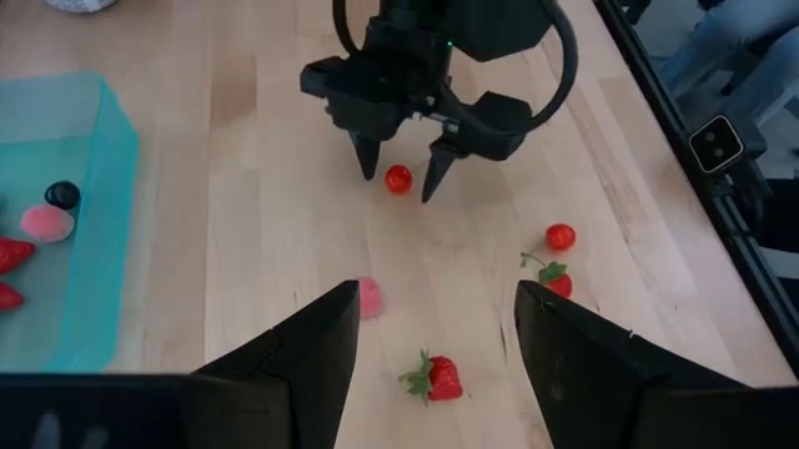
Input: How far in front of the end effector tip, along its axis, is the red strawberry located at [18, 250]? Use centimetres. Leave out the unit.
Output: 20.6
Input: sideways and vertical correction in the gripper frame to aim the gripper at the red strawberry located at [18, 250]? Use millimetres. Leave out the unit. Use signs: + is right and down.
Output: [-328, 73]
